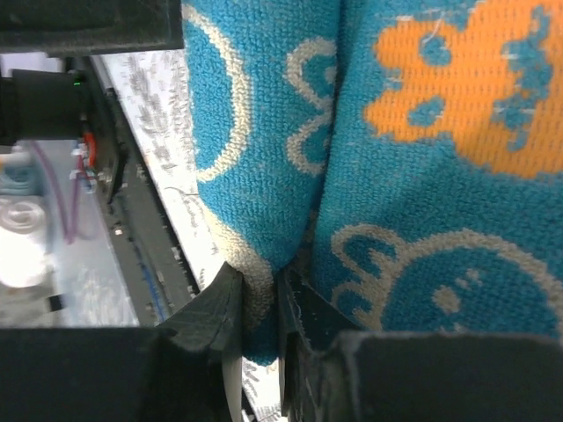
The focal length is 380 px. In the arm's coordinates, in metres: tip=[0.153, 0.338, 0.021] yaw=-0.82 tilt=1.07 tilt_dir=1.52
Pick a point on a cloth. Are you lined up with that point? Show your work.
Cloth: pixel (415, 123)
Where the gripper would land, going straight down: (262, 259)
Error right in the picture: about 0.061 m
Error up in the picture: about 0.050 m
Picture right, in the arm's axes = (cos(yaw), sin(yaw)) = (cos(-0.82), sin(-0.82)) = (0.682, -0.731)
Picture up, in the arm's axes = (-sin(yaw), cos(yaw)) = (0.731, 0.682)
Move = error right * picture right + error up * picture up = 0.061 * (0.682, -0.731) + 0.050 * (0.731, 0.682) = (0.078, -0.010) m
Target = tip + move = (0.153, 0.338) + (0.078, -0.010) = (0.231, 0.328) m
Length of the move = sqrt(0.078^2 + (-0.010)^2) = 0.079 m
Lined up (within 0.02 m)? 0.079 >= 0.02, so no
